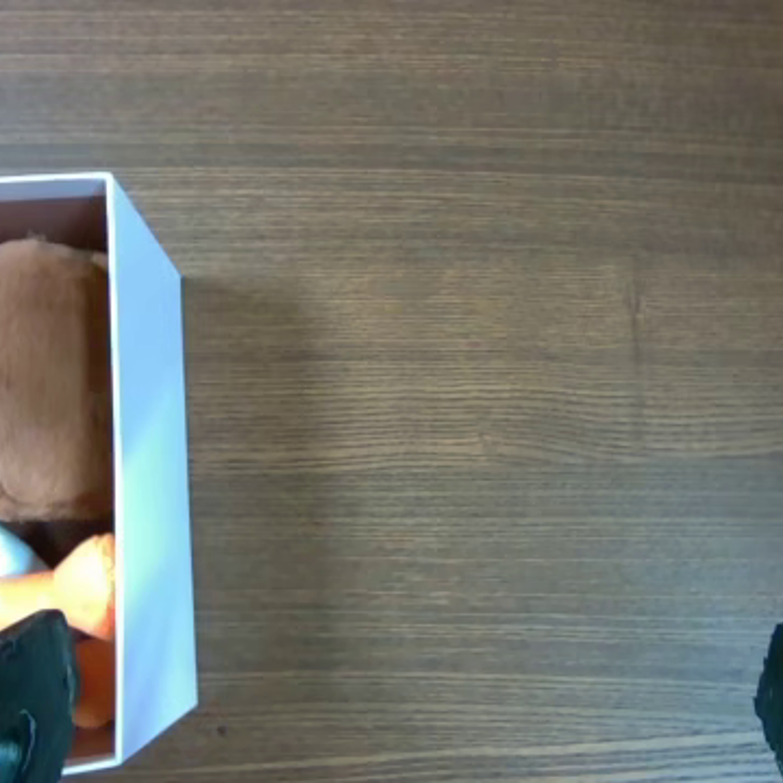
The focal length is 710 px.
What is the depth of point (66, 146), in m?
0.343
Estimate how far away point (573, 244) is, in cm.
35.0
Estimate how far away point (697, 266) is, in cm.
35.2
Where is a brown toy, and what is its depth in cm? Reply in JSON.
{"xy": [18, 442], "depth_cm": 23.2}
